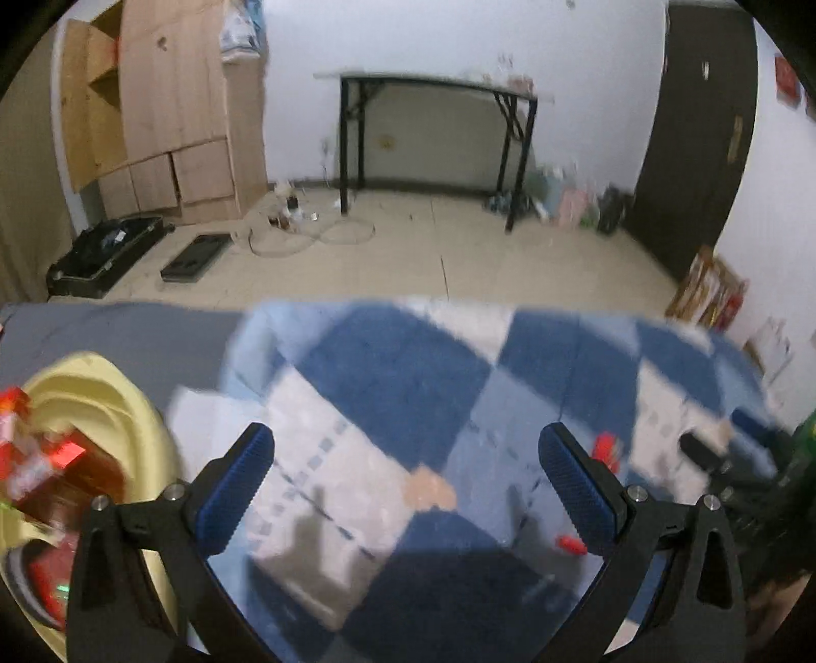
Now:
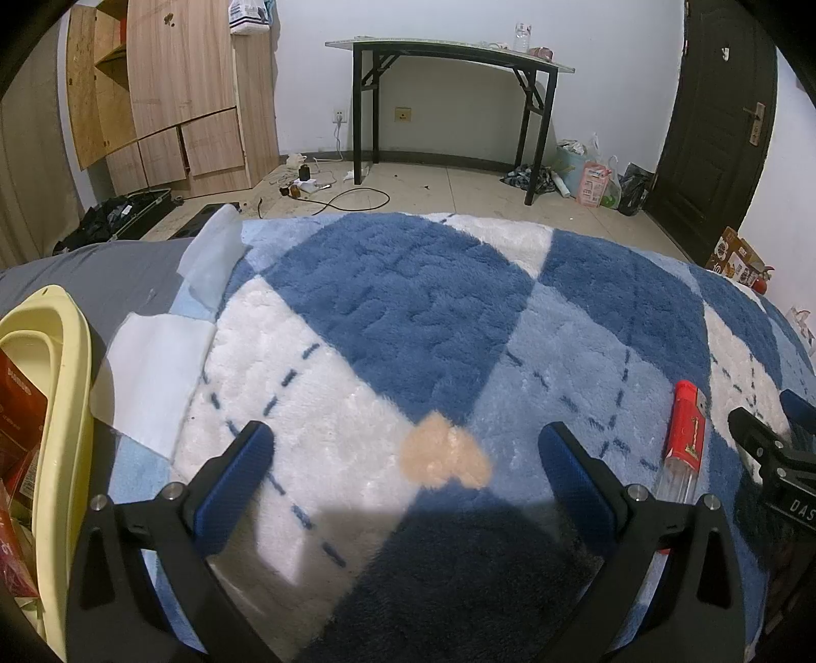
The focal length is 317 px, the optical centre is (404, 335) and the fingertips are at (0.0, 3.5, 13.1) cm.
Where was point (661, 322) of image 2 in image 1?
[593, 386]
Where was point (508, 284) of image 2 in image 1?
[473, 371]
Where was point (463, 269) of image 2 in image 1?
[441, 361]
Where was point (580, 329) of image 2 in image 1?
[523, 401]
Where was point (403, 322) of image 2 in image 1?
[400, 403]
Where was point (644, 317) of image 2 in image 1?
[578, 385]
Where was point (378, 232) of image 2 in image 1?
[379, 330]
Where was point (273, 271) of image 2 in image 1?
[304, 364]
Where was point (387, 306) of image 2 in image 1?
[388, 392]
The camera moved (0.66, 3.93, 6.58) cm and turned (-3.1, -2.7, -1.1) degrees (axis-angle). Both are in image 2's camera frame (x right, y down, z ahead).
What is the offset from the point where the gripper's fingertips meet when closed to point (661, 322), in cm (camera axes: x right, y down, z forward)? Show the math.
Same point in image 1: (593, 386)
Lens distortion: too large to triangulate
Estimated depth ≈ 13.7 cm
Right of the camera ≈ 14.7 cm
Down from the camera ≈ -0.7 cm
Offset = (right, down, depth) - fingertips = (14.7, -0.7, 13.7) - (0.0, 3.5, 13.1) = (14.7, -4.2, 0.6) cm
If I closed now, would that point be between the fingertips? no
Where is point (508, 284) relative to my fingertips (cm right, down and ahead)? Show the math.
Same point in image 1: (473, 371)
Lens distortion: small
Corrected for the turn = (473, 371) rotated by (3.1, 2.7, 1.1) degrees = (488, 355)
Parallax in y = 355 - 284 = 71 px
Pixels from centre = 355 - 335 = 20 px
Depth = (focal length · move down - pixels from centre · move ahead) / parallax = (317 · 3.93 - 20 · 6.58) / 71 = (1245.81 - 131.6) / 71 = 1114.21 / 71 = 15.7 cm
Right of the camera ≈ 5.5 cm
Down from the camera ≈ -2.7 cm
Offset = (right, down, depth) - fingertips = (5.5, -2.7, 15.7) - (0.0, 3.5, 13.1) = (5.5, -6.2, 2.6) cm
If I closed now, would that point be between the fingertips? no
